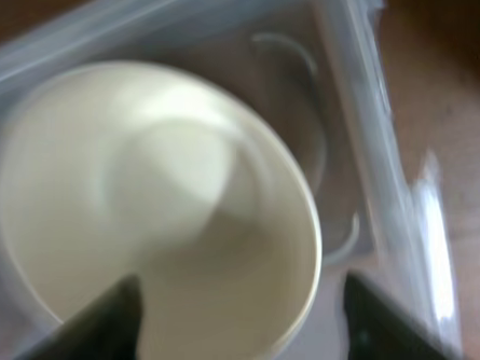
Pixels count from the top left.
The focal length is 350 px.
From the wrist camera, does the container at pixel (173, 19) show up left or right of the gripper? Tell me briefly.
Left for the container at pixel (173, 19).
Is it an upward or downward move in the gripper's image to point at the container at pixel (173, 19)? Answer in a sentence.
Shift up.
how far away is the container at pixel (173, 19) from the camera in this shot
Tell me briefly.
20.0 cm.
